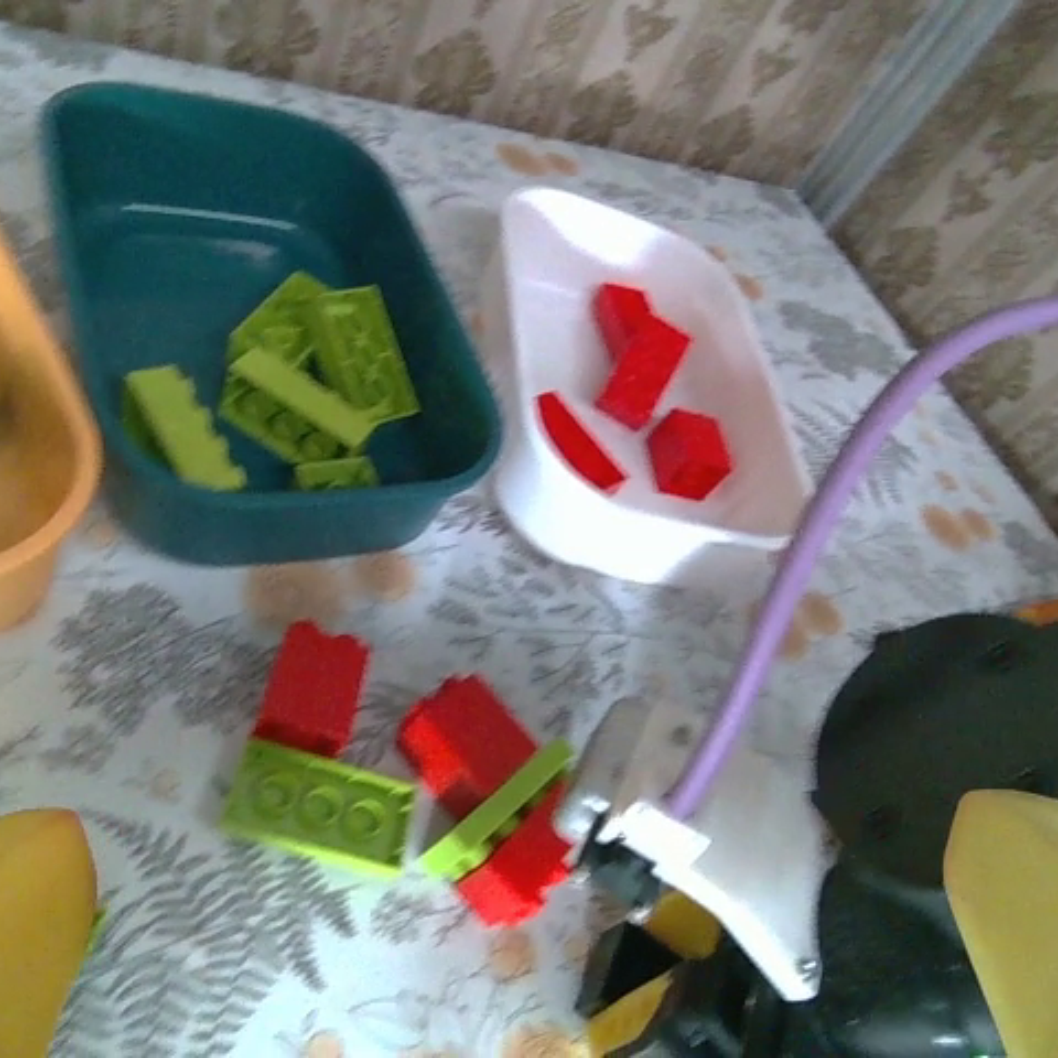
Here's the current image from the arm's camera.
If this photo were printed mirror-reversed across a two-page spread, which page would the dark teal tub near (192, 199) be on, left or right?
right
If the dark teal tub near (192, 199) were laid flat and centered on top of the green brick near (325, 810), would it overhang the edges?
yes
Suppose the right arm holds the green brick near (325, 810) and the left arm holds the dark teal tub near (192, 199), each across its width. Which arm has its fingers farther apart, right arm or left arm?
left arm
